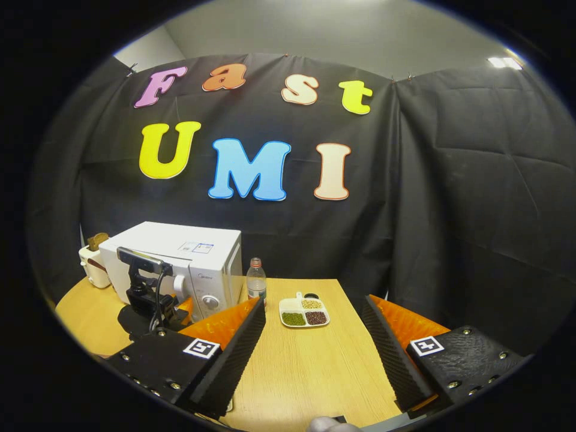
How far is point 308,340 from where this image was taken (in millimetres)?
423

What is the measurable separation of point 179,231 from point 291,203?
1.560 ft

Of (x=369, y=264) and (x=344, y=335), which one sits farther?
(x=369, y=264)

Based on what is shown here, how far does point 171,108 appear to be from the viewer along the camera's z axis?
2.245 feet

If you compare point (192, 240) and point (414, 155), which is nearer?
point (192, 240)

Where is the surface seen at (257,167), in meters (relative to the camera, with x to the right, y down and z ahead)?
(-0.134, -0.237, 0.795)

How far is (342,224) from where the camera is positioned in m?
0.851

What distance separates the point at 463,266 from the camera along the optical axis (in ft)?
1.440

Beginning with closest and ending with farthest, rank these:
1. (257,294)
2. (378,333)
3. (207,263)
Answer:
1. (378,333)
2. (207,263)
3. (257,294)

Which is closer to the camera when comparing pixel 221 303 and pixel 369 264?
pixel 221 303

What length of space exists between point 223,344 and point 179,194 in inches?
33.13

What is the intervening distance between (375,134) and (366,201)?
39.7 centimetres

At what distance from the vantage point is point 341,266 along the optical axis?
87.1cm

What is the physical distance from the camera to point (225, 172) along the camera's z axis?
781 mm

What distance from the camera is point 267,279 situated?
2.459 ft

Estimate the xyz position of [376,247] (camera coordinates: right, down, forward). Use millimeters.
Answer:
(407, 166, 810)

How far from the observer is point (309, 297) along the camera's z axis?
24.58 inches

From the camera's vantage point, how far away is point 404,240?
0.684 m

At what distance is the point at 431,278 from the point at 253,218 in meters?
0.789

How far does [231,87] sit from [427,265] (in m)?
1.268

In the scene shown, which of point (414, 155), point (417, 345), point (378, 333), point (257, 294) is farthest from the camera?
point (414, 155)

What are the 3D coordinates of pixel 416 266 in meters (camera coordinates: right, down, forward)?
(0.510, 0.232, 0.619)

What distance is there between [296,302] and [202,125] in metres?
0.918
